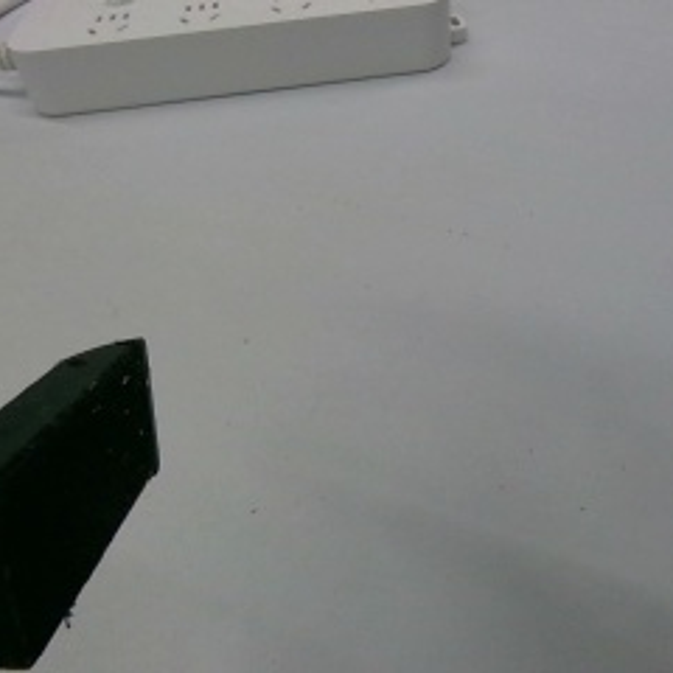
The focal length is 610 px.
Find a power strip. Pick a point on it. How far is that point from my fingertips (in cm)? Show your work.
Where the fingertips would meet: at (414, 383), depth ~ 11.2 cm
Power strip: at (105, 54), depth ~ 26.5 cm
Forward = object depth - fingertip depth = 26.5 - 11.2 = 15.3 cm
Right of the fingertips ~ -12.3 cm
Down from the fingertips ~ -13.3 cm
Distance = sqrt(forward**2 + right**2 + down**2) = sqrt(15.3**2 + (-12.3)**2 + (-13.3)**2) = 23.7 cm
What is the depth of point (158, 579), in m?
0.135
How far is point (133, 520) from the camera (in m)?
0.144
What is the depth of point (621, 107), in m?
0.253
